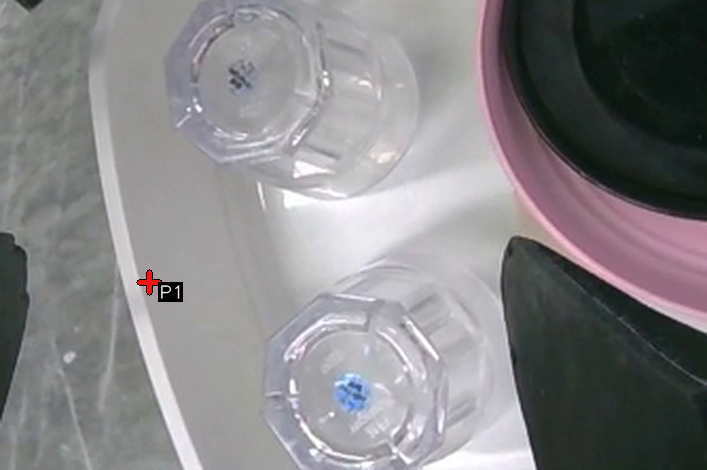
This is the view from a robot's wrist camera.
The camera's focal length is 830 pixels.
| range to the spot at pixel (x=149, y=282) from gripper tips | 7.4 inches |
